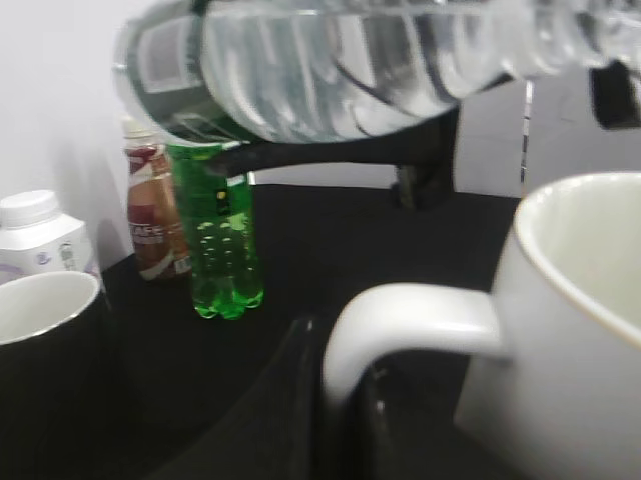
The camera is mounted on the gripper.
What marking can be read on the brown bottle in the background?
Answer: The word "CAFE"
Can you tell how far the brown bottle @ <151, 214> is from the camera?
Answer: ~45.6 cm
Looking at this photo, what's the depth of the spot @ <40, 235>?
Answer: ~36.2 cm
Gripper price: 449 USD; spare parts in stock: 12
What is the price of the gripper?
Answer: 449 USD
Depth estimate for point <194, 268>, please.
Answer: ~40.6 cm
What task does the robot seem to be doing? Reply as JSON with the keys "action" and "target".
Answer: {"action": "pouring from a held clear bottle", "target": "white mug"}
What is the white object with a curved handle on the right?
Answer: It is a white mug.
